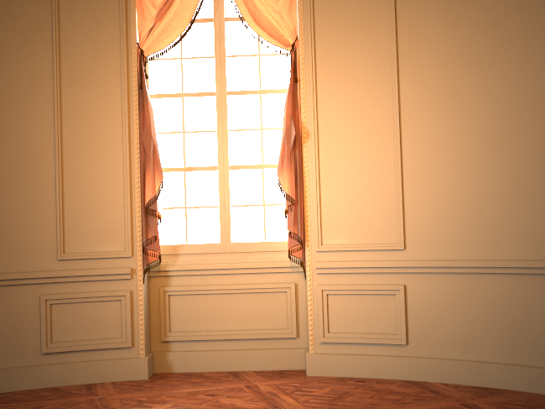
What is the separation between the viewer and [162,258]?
6.17 m

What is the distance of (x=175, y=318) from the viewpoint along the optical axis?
617 cm

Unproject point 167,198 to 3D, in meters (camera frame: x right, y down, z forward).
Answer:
(-0.88, -0.05, 6.20)

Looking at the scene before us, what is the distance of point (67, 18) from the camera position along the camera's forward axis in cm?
587

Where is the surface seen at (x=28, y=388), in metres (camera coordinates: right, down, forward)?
(-1.85, 1.39, 5.62)

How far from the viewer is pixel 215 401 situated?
5.06 metres

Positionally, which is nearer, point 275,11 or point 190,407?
point 190,407

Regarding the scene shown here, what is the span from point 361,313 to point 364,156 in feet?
3.96

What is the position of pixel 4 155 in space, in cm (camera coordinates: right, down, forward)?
(-204, -37, 565)

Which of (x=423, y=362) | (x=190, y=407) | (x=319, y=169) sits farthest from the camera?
(x=319, y=169)

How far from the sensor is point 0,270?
18.4ft

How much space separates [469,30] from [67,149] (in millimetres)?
3174

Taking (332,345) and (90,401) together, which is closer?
(90,401)

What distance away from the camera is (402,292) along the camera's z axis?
5.57 meters

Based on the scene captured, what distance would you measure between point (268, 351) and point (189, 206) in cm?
136

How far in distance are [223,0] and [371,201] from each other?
211 cm

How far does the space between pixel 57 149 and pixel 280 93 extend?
1856 mm

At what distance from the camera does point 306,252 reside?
5869 mm

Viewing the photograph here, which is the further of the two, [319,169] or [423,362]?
[319,169]

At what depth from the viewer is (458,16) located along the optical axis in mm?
5400

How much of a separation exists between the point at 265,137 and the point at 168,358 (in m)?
1.99

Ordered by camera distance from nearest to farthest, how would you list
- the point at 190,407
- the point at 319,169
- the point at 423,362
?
the point at 190,407 → the point at 423,362 → the point at 319,169

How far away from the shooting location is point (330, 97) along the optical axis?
5.84 metres
